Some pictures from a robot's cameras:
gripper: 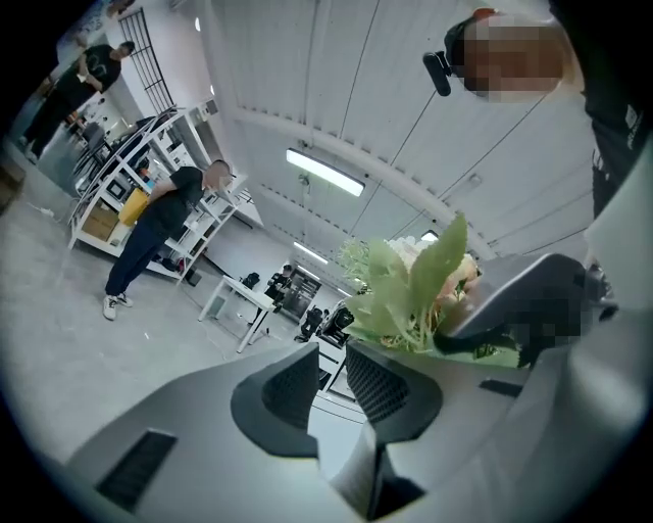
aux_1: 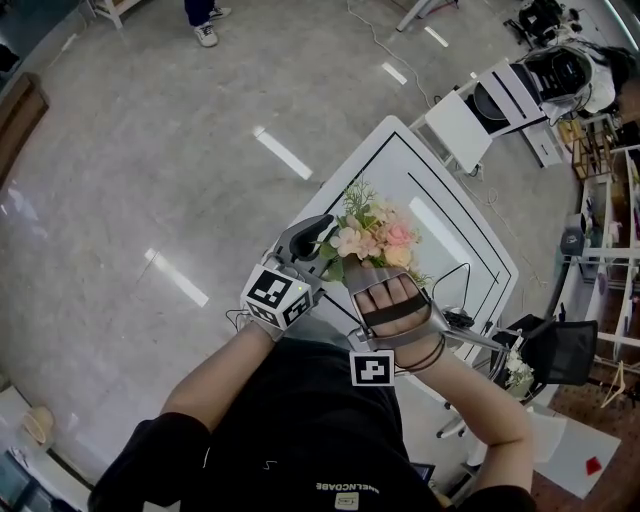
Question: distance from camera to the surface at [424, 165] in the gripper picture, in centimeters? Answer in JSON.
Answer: {"answer_cm": 140}

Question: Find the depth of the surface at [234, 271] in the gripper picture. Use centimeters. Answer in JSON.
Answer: {"answer_cm": 431}

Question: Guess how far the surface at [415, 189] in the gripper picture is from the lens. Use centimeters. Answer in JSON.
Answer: {"answer_cm": 162}

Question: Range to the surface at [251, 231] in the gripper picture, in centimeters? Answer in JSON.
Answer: {"answer_cm": 464}

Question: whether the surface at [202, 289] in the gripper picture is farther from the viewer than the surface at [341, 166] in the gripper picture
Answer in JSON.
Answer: {"answer": true}

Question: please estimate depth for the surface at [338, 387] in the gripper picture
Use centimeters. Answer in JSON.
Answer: {"answer_cm": 215}

